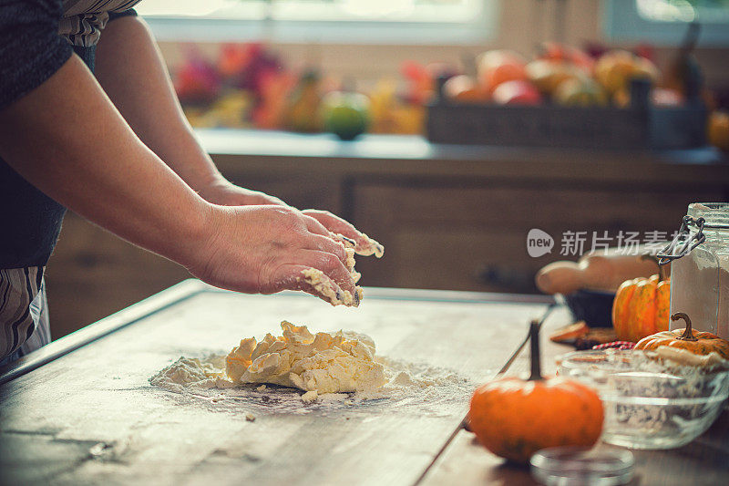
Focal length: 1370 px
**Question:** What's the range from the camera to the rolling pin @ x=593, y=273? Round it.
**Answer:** ~1.45 m.

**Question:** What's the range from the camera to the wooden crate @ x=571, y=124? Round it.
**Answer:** ~2.26 m.

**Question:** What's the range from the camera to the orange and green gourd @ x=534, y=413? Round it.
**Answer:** ~1.00 m.

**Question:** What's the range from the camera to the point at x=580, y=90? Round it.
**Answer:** ~2.26 m.

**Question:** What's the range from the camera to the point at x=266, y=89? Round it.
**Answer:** ~2.74 m.

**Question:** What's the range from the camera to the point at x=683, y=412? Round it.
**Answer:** ~1.03 m.

